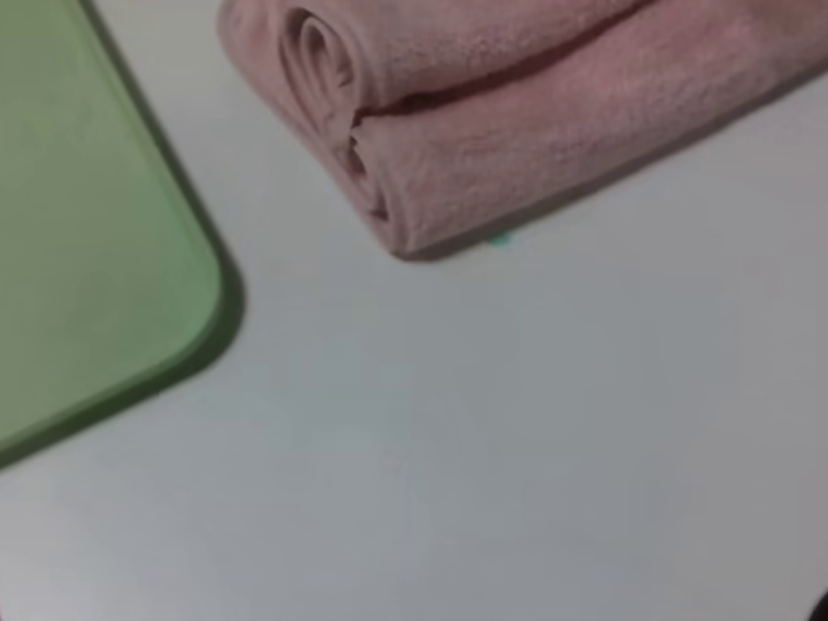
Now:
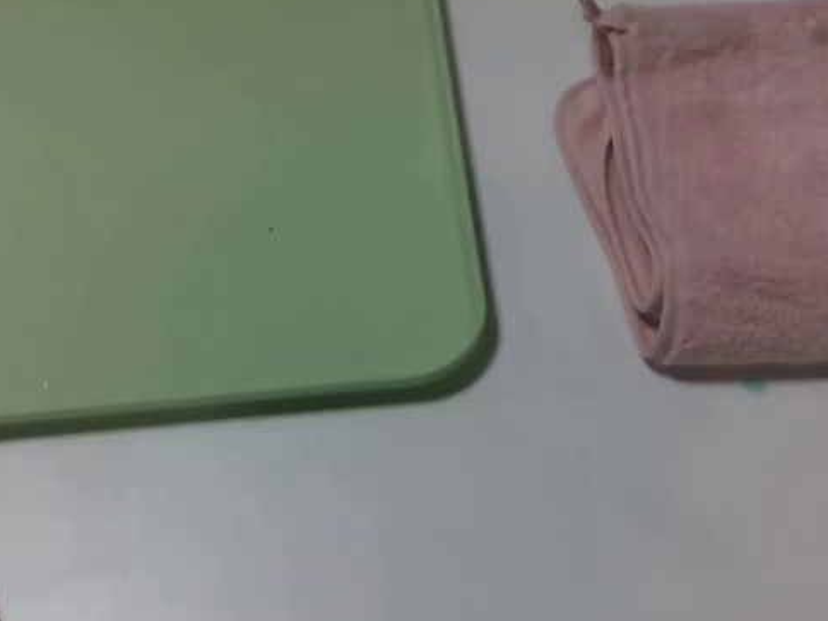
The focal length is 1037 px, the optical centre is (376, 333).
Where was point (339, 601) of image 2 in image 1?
[174, 611]
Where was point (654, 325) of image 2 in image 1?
[386, 218]
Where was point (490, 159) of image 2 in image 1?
[170, 101]
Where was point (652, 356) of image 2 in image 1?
[396, 248]
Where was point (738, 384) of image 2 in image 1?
[481, 245]
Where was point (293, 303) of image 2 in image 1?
[17, 325]
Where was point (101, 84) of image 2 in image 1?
out of view
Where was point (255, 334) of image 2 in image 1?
out of view
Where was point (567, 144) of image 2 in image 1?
[242, 60]
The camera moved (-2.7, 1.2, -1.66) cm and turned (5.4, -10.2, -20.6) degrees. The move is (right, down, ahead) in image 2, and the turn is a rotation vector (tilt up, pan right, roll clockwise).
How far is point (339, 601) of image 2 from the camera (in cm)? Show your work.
Match in image 1: (174, 611)
Lens distortion: small
Without the rotation = (174, 611) rotated by (-5.4, 10.2, 20.6) degrees = (253, 651)
Disparity in x = 253 - 339 = -86 px
Pixels from centre = 253 - 376 = -123 px
Depth = (focal length × move right - pixels from centre × move ahead) / disparity = (1037 × (-2.7) - (-123) × (-1.66)) / (-86) = (-2799.9 - 204.18) / (-86) = -3004.08 / (-86) = 34.9 cm
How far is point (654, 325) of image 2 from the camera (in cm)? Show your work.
Match in image 1: (386, 218)
Lens distortion: small
Without the rotation = (386, 218) rotated by (-5.4, 10.2, 20.6) degrees = (592, 357)
Disparity in x = 592 - 654 = -62 px
Pixels from centre = 592 - 376 = 216 px
Depth = (focal length × move right - pixels from centre × move ahead) / disparity = (1037 × (-2.7) - 216 × (-1.66)) / (-62) = (-2799.9 - (-358.56)) / (-62) = -2441.34 / (-62) = 39.4 cm
